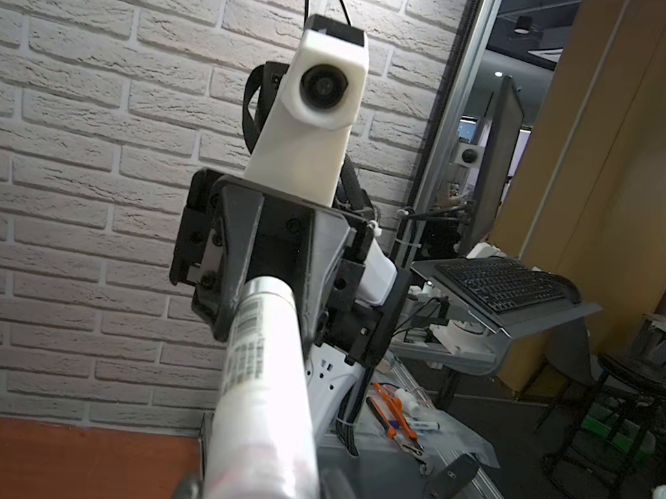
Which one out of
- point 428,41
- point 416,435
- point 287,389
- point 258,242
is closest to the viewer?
point 287,389

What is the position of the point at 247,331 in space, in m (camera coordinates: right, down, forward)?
(-0.026, 0.023, 0.128)

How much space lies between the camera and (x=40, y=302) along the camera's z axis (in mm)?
651

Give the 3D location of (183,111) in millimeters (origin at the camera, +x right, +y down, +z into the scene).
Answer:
(-225, -192, 618)

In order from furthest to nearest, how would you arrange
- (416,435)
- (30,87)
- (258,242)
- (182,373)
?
(416,435) → (182,373) → (30,87) → (258,242)

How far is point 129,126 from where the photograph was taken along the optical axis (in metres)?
0.60

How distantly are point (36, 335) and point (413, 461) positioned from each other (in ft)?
2.42

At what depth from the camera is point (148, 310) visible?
712 mm

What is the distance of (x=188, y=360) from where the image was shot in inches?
30.19

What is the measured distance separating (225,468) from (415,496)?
2.811 feet

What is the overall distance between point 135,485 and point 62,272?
1.099ft

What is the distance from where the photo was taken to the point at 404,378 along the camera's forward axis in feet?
3.77

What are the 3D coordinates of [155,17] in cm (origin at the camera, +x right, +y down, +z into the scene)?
(-24.8, -30.2, 56.5)

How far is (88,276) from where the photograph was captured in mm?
660

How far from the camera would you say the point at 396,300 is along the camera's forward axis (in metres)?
0.58

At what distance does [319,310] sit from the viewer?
0.647 ft

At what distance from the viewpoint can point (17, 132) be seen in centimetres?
55.9

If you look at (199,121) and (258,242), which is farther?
(199,121)

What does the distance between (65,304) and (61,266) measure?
6.4 centimetres

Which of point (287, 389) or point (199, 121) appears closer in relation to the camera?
point (287, 389)

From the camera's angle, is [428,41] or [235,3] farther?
[428,41]

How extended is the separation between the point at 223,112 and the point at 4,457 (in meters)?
0.59

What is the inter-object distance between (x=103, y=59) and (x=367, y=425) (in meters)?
0.81
